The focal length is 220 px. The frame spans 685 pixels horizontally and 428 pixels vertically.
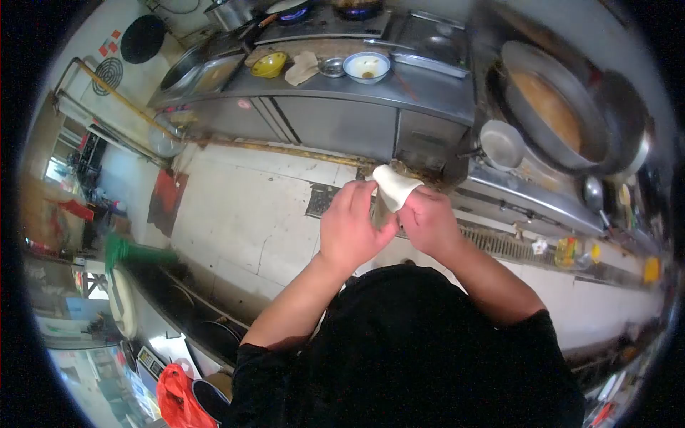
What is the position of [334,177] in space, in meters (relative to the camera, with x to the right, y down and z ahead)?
(-0.138, -0.252, 1.549)

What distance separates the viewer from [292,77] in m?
0.858

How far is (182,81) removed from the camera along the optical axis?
113.8 centimetres

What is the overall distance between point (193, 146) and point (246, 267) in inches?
55.96

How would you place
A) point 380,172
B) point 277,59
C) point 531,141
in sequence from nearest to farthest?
point 380,172
point 531,141
point 277,59

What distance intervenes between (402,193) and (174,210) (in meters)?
2.363

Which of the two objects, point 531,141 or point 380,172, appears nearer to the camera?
point 380,172

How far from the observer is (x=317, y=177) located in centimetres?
157.9

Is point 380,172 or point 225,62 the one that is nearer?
point 380,172

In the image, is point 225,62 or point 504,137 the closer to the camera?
point 504,137

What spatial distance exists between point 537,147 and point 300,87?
121.2 cm

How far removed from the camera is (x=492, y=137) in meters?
0.771

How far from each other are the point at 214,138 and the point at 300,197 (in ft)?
4.109

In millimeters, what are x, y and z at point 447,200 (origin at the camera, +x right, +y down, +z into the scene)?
(123, -16, 270)

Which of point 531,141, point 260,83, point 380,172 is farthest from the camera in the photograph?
point 260,83

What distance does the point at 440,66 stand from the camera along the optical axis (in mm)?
768

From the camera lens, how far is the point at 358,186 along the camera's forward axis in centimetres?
30.3

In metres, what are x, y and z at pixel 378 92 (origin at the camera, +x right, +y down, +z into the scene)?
(0.107, -0.521, 0.852)

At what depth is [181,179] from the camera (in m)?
1.714

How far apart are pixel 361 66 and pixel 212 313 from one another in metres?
1.607

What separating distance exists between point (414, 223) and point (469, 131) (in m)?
0.778

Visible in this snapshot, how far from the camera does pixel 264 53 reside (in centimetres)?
93.4

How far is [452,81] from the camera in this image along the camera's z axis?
30.63 inches
